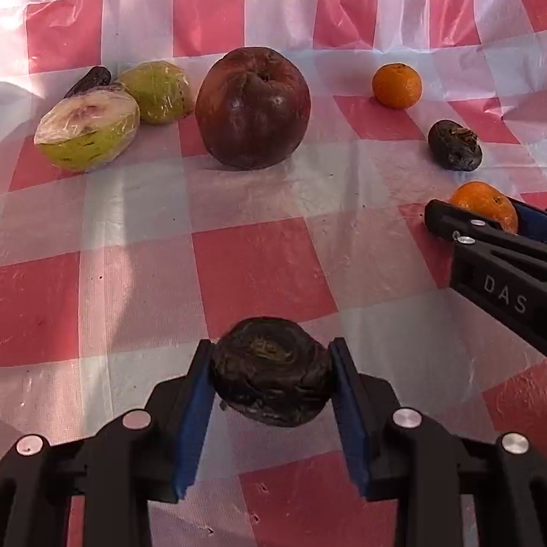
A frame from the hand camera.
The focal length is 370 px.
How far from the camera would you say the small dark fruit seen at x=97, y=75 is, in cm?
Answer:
That's 20.2 centimeters.
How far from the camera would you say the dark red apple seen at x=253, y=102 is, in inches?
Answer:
Close to 6.5 inches.
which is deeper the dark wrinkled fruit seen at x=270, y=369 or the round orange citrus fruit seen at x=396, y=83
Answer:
The round orange citrus fruit is further away.
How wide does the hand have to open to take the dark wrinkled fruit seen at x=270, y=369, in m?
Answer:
Something like 0.036 meters.
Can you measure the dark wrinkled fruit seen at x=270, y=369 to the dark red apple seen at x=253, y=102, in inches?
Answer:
Close to 4.9 inches.
